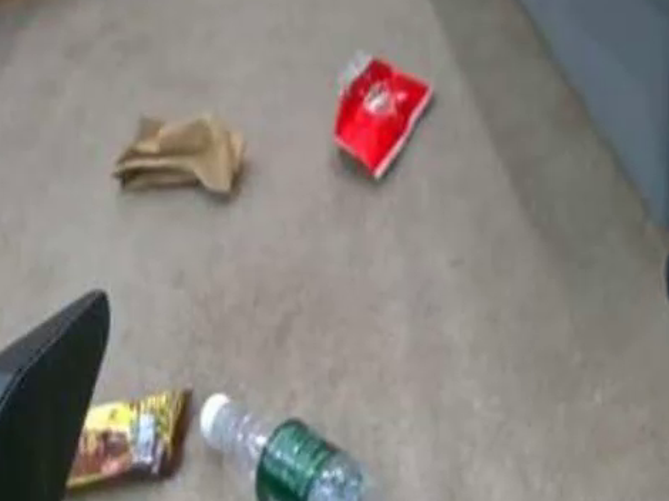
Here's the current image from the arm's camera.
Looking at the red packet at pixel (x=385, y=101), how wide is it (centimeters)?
9.1cm
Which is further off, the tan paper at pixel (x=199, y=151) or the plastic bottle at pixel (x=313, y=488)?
The tan paper
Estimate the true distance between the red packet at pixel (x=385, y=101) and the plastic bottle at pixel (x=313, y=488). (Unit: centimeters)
47.2cm
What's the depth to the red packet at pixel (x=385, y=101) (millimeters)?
875mm
